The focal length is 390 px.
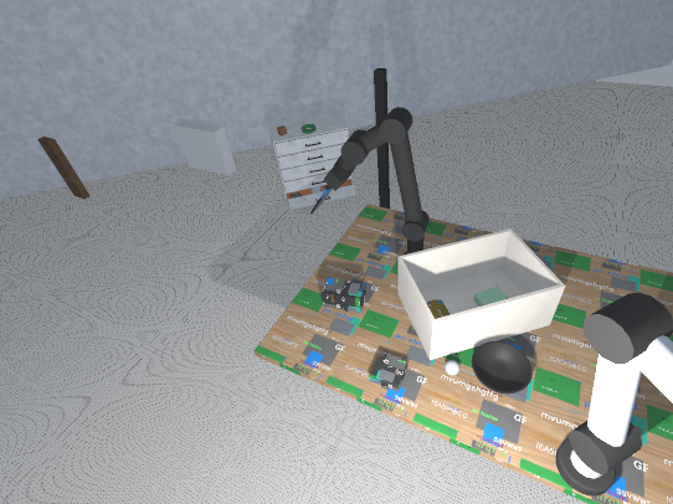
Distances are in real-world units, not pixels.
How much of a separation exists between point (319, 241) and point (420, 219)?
151.9 cm

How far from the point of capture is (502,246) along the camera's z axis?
1.242 m

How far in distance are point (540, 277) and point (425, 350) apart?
39.5 centimetres

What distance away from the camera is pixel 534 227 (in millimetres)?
2547

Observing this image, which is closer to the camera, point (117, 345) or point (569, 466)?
point (569, 466)

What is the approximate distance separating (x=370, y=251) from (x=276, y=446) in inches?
37.51

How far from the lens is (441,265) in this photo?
4.038ft

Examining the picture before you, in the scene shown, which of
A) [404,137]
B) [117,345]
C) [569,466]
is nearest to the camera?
[569,466]

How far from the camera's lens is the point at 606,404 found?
678 millimetres

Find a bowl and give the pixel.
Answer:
[502, 368]

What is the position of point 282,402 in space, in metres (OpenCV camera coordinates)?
(-0.248, 0.700, 1.855)

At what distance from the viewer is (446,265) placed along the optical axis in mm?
1236

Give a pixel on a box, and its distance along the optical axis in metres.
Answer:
(389, 371), 1.055 metres

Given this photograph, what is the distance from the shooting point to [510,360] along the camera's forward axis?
104.9 centimetres

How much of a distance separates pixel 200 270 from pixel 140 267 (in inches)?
16.88

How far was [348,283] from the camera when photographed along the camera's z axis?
4.139ft

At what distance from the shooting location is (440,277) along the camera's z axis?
1269mm

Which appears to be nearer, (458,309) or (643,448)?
(643,448)

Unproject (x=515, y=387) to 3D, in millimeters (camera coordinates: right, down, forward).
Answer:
(460, 348, 991)
